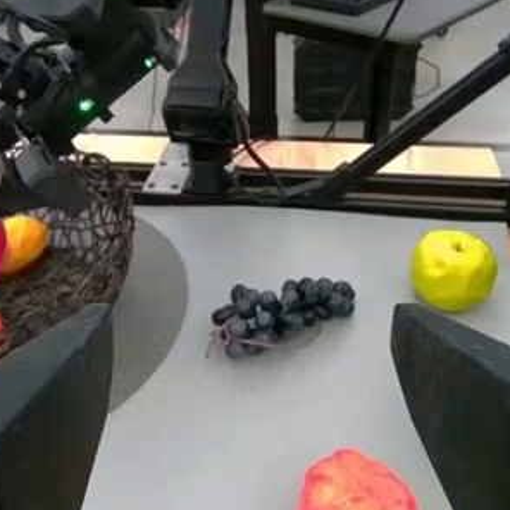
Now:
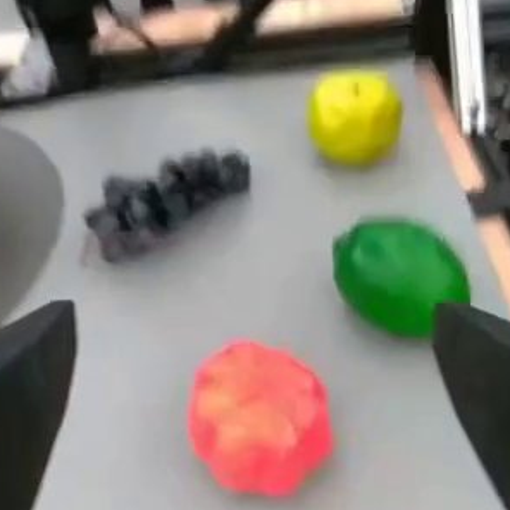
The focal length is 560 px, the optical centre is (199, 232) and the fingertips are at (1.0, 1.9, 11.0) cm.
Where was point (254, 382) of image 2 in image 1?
[359, 486]
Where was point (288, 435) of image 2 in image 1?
out of view
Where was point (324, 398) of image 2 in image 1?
out of view
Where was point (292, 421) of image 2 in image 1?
out of view
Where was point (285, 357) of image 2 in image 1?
[384, 470]
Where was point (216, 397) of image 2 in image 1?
[325, 493]
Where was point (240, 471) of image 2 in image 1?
out of view
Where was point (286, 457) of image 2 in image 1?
out of view
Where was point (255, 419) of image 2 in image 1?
out of view
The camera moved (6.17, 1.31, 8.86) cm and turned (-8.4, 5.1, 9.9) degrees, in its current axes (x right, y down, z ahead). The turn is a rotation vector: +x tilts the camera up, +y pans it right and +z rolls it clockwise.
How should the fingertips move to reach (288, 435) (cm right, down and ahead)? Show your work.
Same point in image 1: out of view, so can't triangulate
Estimated depth ≈ 26.4 cm
Right of the camera = (x − centre x) × depth / focal length = (288 − 199) × 26.4 / 560 = 4.2 cm
Down from the camera = (y − centre y) × depth / focal length = (435 − 232) × 26.4 / 560 = 9.6 cm
From the fingertips = (right, down, depth) − fingertips = (4.2, 9.6, 26.4) − (1.0, 1.9, 11.0) = (3.2, 7.7, 15.4) cm
Between the fingers? no
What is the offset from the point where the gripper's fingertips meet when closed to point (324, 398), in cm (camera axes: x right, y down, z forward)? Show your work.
Same point in image 1: out of view, so can't triangulate
Estimated depth ≈ 28.2 cm
Right of the camera = (x − centre x) × depth / focal length = (324 − 199) × 28.2 / 560 = 6.3 cm
Down from the camera = (y − centre y) × depth / focal length = (398 − 232) × 28.2 / 560 = 8.4 cm
From the fingertips = (right, down, depth) − fingertips = (6.3, 8.4, 28.2) − (1.0, 1.9, 11.0) = (5.3, 6.5, 17.2) cm
Between the fingers? no
